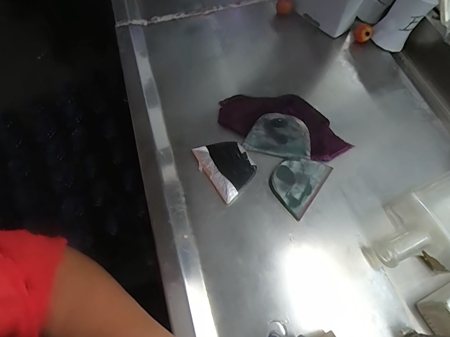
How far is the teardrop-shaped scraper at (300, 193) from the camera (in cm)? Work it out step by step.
Edge pixels: (330, 166), (296, 220)
True size ≈ 8.0 cm
Apparent size = √((330 - 296)² + (220 - 166)²) = 64 px
Focal length ≈ 300 px
Distance from the camera = focal length · true size / apparent size = 300 · 8.0 / 64 = 37.5 cm
